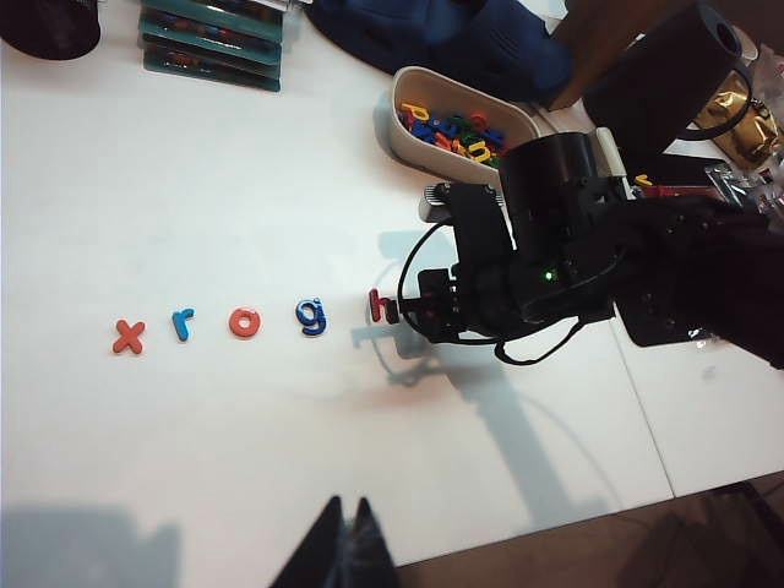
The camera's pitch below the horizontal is 55°.
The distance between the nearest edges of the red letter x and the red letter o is 2.5 inches.
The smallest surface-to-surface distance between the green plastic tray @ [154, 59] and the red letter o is 9.8 inches.
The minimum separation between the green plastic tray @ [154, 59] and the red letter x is 10.4 inches.
